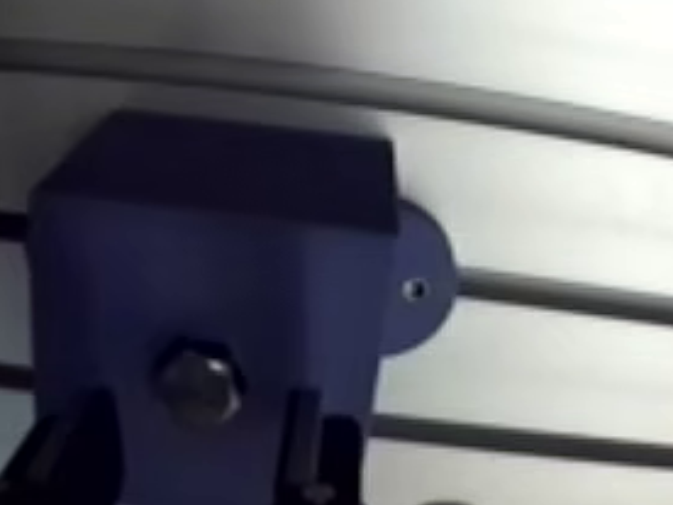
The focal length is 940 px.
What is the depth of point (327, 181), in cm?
20.3
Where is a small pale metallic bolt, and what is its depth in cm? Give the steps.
Pixel: (198, 379)
Edge pixels: (168, 353), (232, 416)
Size in pixels = √((232 − 168)² + (416 − 353)²) = 90 px
Physical size ≈ 1.8 cm
Depth = focal length × physical size / size in pixels = 940 × 1.8 / 90 = 18.8 cm
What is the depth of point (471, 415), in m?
0.279
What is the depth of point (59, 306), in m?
0.186
